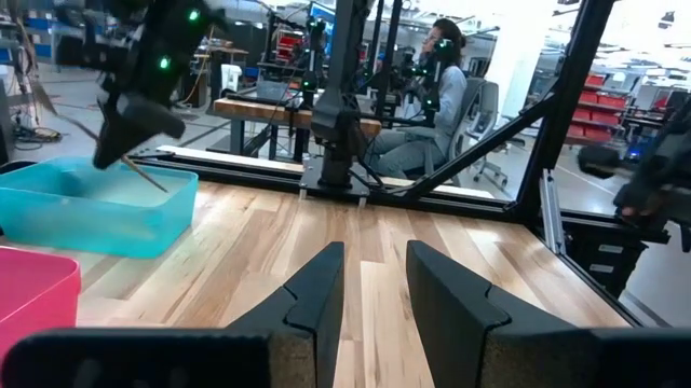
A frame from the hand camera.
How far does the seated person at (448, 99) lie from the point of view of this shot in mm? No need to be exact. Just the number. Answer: 1838
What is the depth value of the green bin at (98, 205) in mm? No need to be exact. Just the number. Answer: 364
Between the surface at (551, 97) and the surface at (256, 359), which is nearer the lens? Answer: surface at (256, 359)
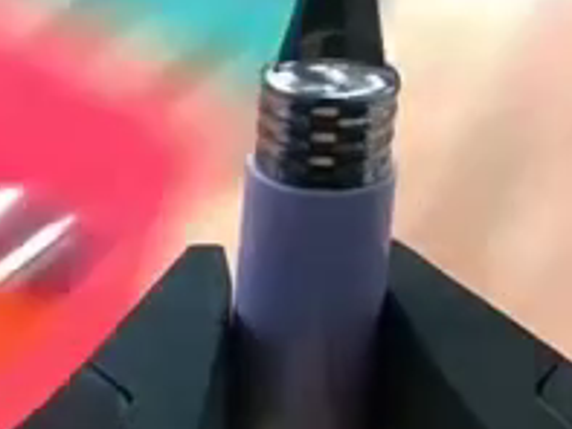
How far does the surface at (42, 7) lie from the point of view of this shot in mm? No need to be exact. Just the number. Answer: 397
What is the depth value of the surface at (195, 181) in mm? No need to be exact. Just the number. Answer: 352
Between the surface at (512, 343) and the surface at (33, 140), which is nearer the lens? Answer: surface at (512, 343)
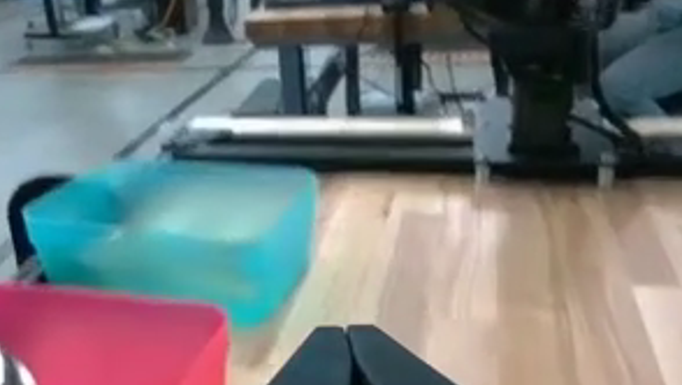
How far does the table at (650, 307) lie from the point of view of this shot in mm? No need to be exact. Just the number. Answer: 498
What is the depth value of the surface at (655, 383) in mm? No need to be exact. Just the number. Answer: 421
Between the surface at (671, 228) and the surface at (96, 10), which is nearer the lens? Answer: surface at (671, 228)
